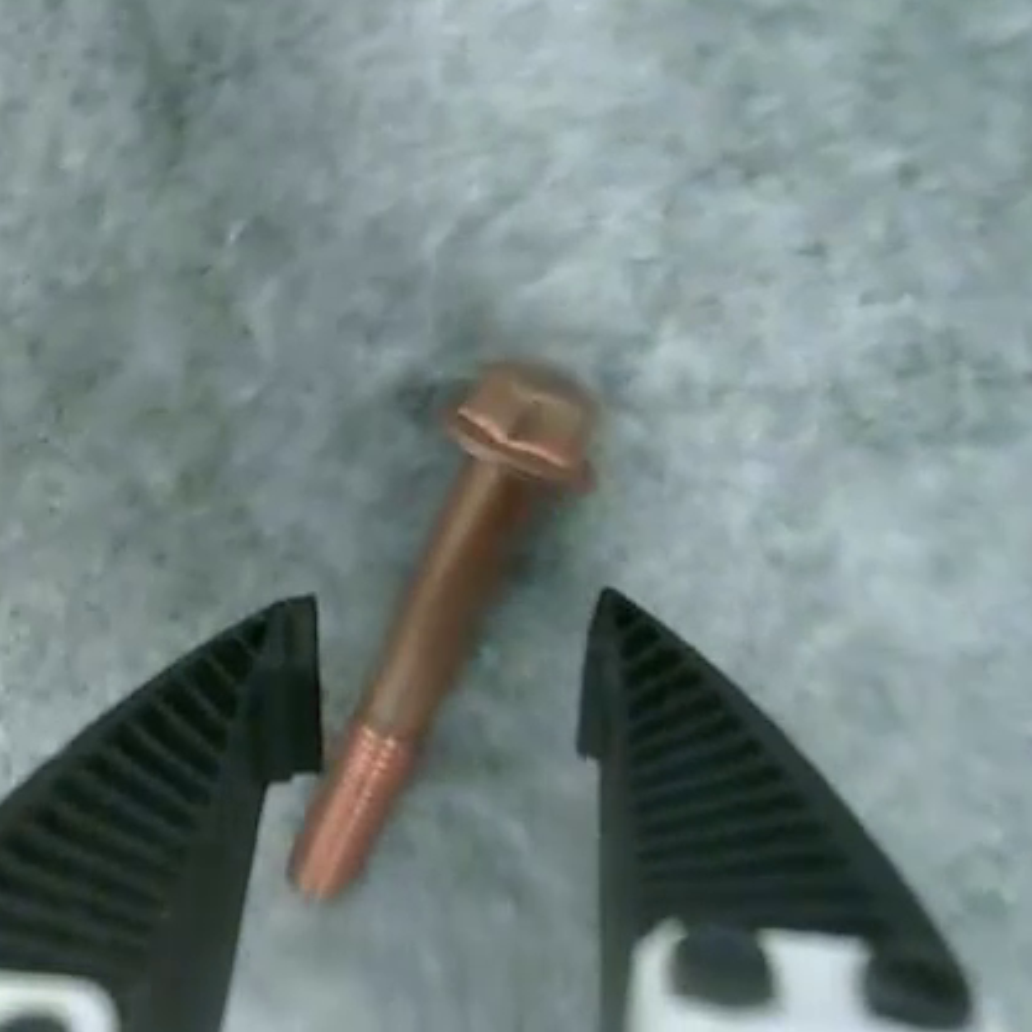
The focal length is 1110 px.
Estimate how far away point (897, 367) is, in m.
0.129
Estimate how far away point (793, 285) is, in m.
0.131
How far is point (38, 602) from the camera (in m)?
0.161
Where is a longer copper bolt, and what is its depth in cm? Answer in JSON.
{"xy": [523, 424], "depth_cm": 12.6}
